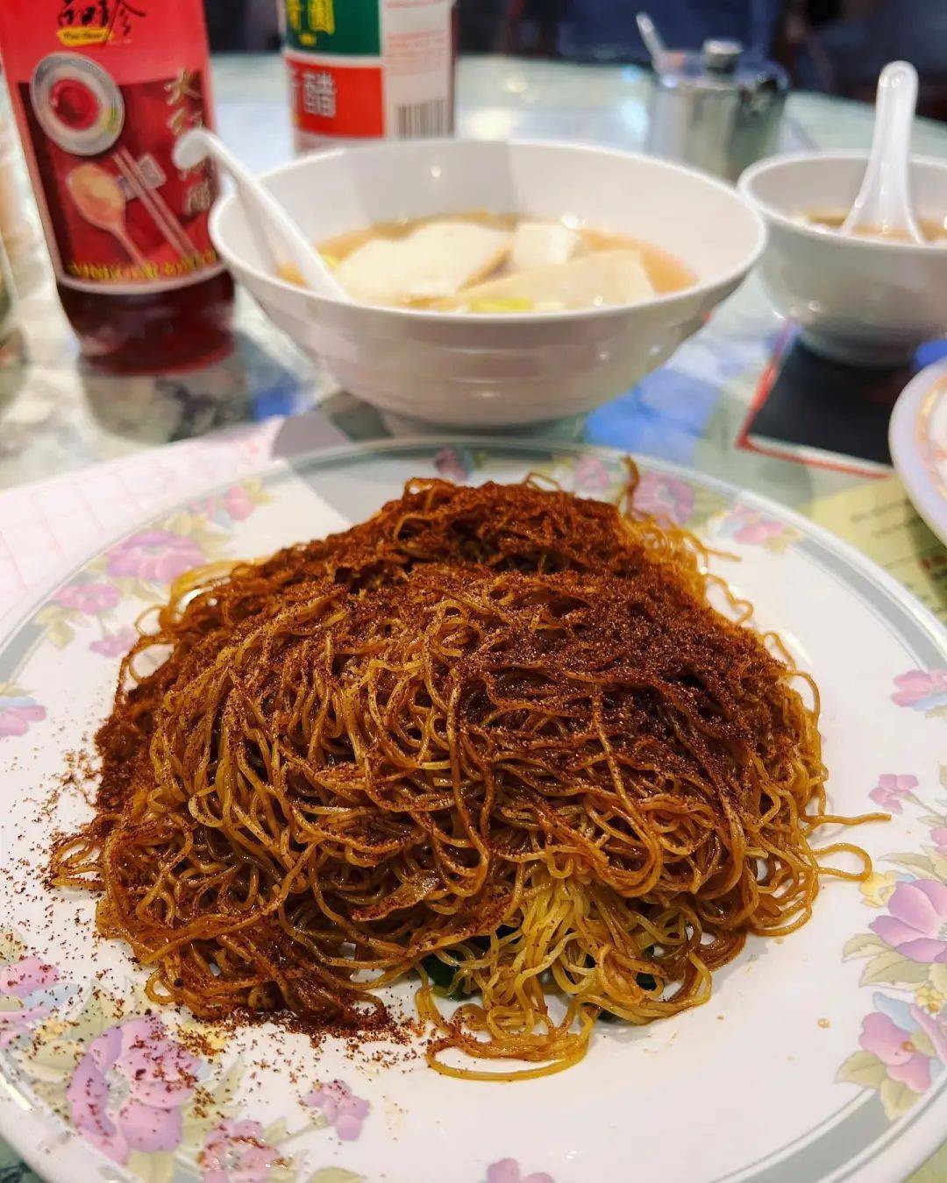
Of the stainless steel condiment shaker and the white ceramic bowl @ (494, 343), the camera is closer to the white ceramic bowl.
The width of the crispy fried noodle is 19.8 cm.
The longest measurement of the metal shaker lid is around 5.7 cm.
